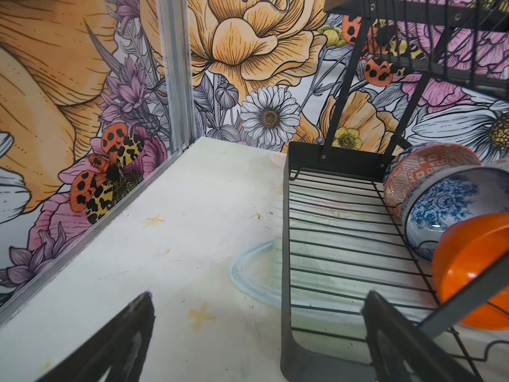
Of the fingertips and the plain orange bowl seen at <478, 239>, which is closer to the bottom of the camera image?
the fingertips
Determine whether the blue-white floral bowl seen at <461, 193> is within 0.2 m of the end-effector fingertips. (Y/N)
N
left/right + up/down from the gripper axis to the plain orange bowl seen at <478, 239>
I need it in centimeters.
right: 17.9 cm, down: 2.9 cm
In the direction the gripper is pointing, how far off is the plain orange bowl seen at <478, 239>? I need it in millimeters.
approx. 76 mm
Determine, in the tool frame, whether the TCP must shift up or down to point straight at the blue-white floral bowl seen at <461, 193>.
down
